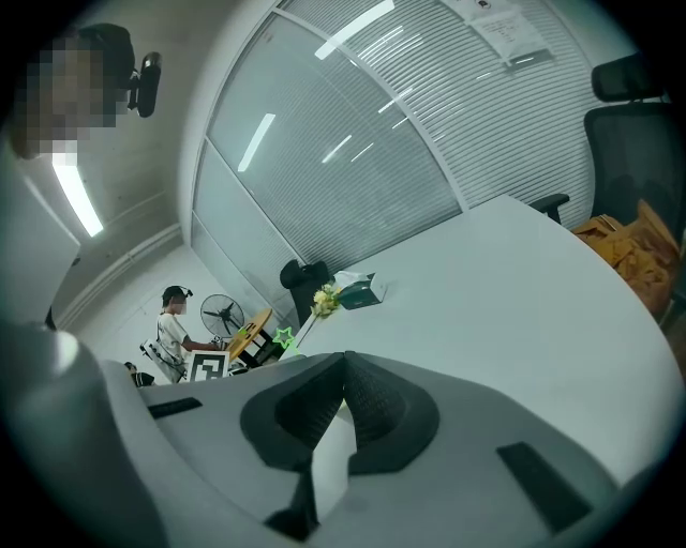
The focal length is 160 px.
depth at the point at <489, 323>	22.8 centimetres
pixel of the standing fan	<223, 313>
